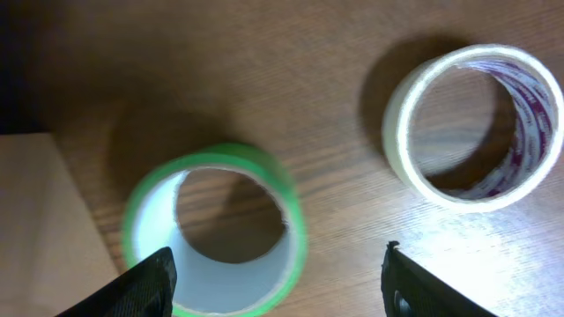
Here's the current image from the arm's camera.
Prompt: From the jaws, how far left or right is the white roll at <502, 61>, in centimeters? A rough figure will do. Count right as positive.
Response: +12

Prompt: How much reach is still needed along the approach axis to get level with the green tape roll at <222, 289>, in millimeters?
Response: 46

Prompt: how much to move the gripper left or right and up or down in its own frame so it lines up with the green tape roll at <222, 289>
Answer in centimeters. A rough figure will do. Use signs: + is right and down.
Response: (-3, +7)

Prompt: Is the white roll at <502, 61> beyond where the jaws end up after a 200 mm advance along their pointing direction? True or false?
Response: False.

